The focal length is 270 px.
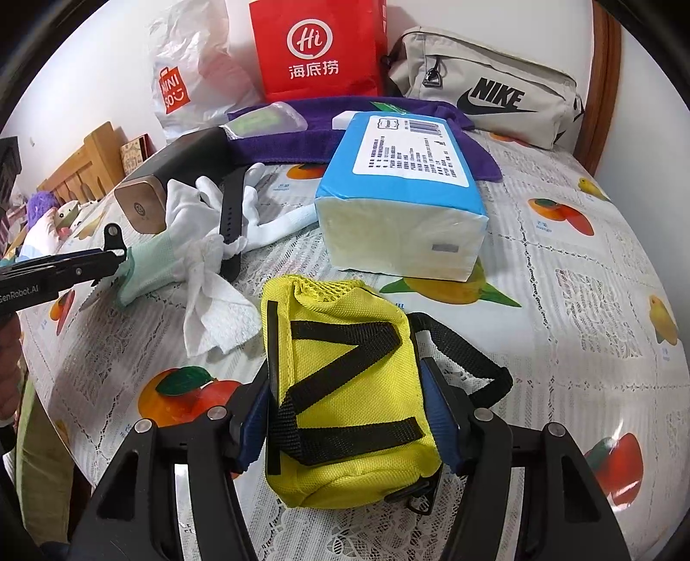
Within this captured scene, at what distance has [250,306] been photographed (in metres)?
0.14

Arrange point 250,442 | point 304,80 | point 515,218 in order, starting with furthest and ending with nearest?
1. point 304,80
2. point 515,218
3. point 250,442

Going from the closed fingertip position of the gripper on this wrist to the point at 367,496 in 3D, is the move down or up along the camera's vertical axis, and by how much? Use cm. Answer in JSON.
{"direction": "down", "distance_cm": 3.5}

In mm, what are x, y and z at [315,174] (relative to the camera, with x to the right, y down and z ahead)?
(-35, -119, 245)

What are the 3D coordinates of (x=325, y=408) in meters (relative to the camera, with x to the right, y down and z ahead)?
(-0.009, 0.043, 0.094)

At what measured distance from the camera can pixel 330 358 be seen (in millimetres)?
106

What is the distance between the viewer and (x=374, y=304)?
12.0 cm

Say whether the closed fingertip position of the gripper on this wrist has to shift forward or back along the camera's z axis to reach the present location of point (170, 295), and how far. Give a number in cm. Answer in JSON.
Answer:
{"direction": "forward", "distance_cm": 3.1}

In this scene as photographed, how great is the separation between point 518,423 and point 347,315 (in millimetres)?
102

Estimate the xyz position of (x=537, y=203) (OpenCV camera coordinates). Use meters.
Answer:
(0.191, -0.092, 0.211)

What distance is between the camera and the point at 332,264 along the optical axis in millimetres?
161

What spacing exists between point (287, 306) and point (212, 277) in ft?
0.21

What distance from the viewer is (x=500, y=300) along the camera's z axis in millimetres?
146

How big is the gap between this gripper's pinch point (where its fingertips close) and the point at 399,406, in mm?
39

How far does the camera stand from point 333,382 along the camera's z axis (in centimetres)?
9.7

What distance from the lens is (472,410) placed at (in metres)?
0.07

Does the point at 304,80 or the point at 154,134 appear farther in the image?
the point at 154,134

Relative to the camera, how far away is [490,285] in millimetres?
153

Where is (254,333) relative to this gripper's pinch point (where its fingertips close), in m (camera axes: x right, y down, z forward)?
(-0.052, -0.015, 0.004)

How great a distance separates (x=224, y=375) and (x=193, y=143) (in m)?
0.23

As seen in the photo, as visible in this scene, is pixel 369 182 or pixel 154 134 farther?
pixel 154 134

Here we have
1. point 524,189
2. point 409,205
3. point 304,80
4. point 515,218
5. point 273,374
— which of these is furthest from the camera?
point 304,80

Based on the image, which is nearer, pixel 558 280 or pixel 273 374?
pixel 273 374

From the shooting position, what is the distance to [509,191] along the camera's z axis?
22.3cm

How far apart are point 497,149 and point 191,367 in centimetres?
42.4

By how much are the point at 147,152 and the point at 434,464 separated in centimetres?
105.3

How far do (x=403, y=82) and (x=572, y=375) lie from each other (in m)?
0.49
